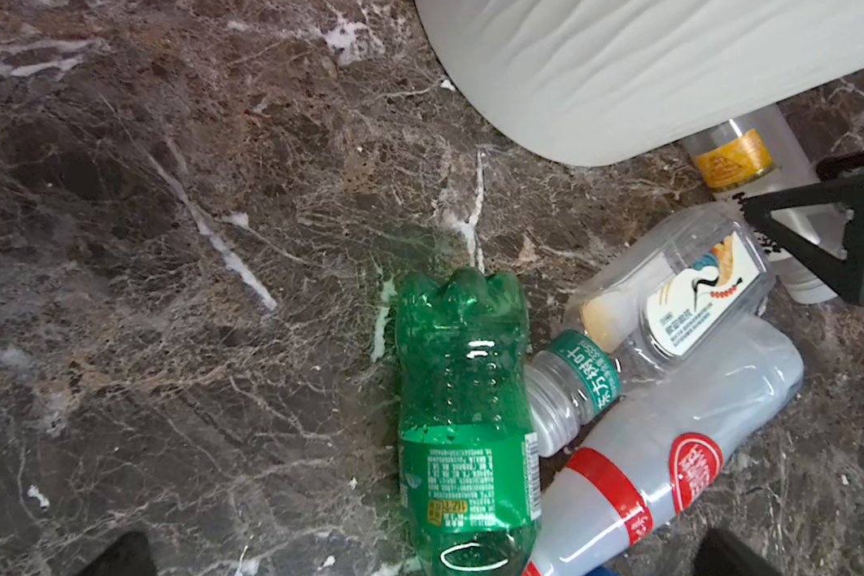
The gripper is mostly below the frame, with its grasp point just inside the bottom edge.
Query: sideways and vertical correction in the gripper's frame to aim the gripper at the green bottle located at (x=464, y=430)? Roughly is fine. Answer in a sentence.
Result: To line the gripper up with the green bottle located at (x=464, y=430) in its own frame, it should move 2 cm right and 7 cm down.
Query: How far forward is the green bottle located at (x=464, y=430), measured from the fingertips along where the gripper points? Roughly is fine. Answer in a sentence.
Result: Along the gripper's pointing direction, the green bottle lies ahead of the fingertips by 10 cm.
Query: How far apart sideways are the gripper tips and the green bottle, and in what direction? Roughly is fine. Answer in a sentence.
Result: The TCP must translate sideways to align with the green bottle, by 2 cm right.
